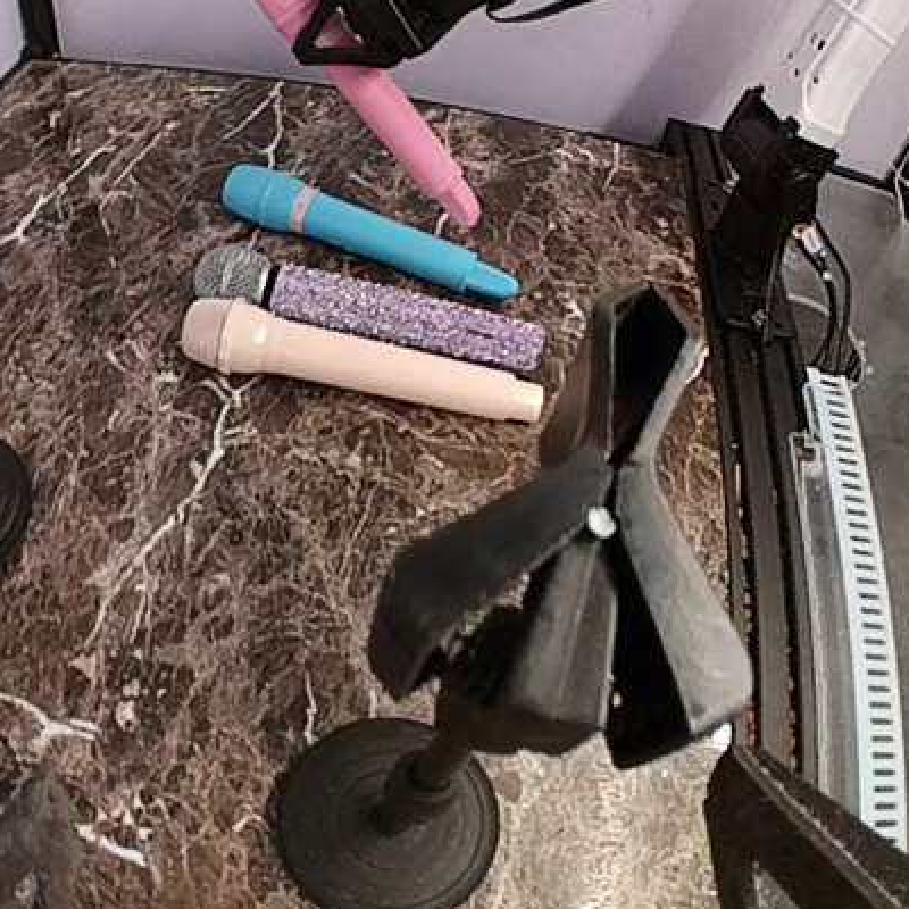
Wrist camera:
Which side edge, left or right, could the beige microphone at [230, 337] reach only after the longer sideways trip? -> right
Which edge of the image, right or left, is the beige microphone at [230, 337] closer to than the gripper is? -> left
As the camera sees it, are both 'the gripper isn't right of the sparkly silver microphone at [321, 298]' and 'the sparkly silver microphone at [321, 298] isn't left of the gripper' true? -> no
